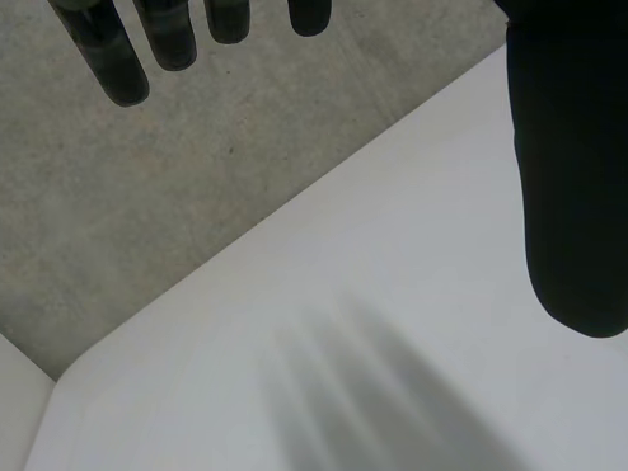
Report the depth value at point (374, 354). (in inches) 12.7
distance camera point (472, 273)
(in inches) 13.0
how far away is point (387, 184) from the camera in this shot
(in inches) 21.1
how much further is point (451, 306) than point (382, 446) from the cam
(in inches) 2.2
